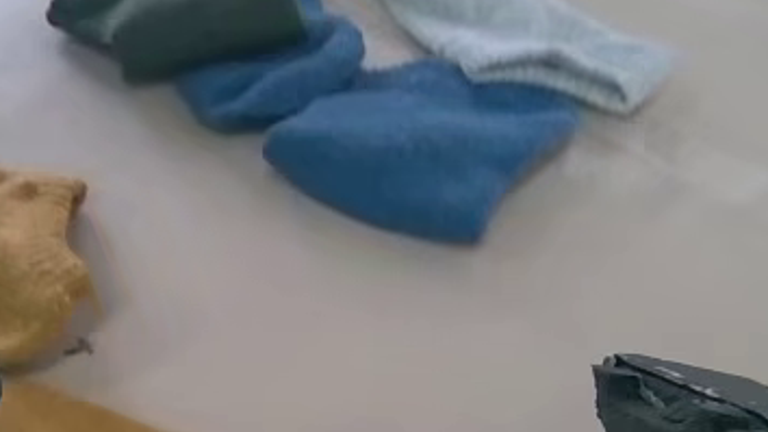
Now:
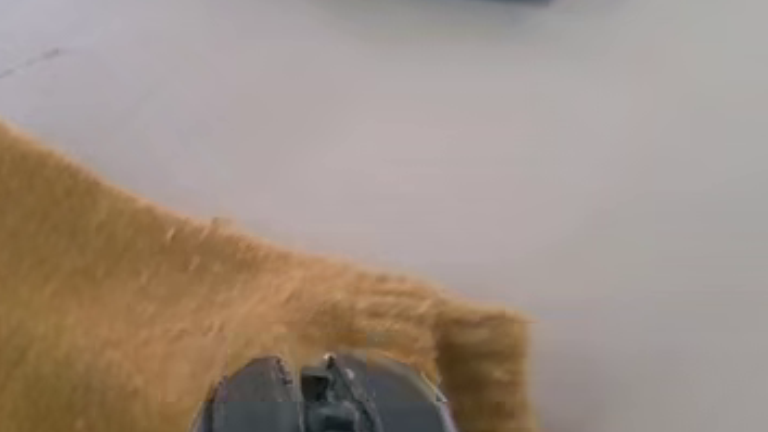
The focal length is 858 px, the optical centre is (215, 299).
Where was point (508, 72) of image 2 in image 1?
[441, 304]
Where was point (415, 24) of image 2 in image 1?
[375, 260]
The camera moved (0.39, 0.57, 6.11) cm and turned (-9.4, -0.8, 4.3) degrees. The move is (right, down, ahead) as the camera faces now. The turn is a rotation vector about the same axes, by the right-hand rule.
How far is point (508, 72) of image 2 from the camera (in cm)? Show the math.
Same point in image 1: (441, 304)
Lens distortion: small
With the camera's turn undone = (441, 304) rotated by (9.4, 0.8, -4.3) degrees = (452, 144)
Disparity in y = 144 − 72 = 72 px
Pixels from centre = 144 − 299 = -155 px
Depth = (focal length × move down − pixels from centre × move ahead) ÷ disparity = (858 × 0.57 − (-155) × 6.11) ÷ 72 = (489.06 − (-947.05)) ÷ 72 = 1436.11 ÷ 72 = 19.9 cm
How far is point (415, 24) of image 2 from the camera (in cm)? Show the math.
Same point in image 1: (375, 260)
Lens distortion: small
With the camera's turn undone = (375, 260) rotated by (9.4, 0.8, -4.3) degrees = (382, 104)
Disparity in y = 104 − 24 = 80 px
Pixels from centre = 104 − 299 = -195 px
Depth = (focal length × move down − pixels from centre × move ahead) ÷ disparity = (858 × 0.57 − (-195) × 6.11) ÷ 80 = (489.06 − (-1191.45)) ÷ 80 = 1680.51 ÷ 80 = 21.0 cm
